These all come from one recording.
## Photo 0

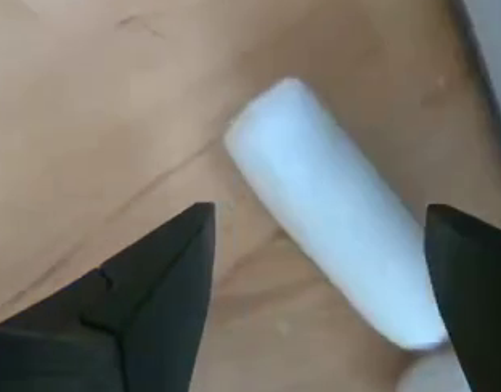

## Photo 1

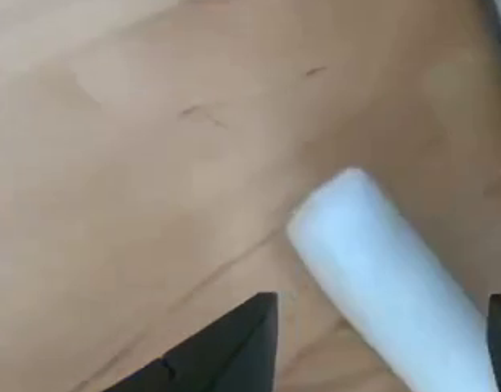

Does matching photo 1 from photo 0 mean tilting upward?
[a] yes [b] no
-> a
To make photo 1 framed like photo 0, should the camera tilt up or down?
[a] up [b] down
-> b
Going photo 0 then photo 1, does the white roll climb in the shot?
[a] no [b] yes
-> a
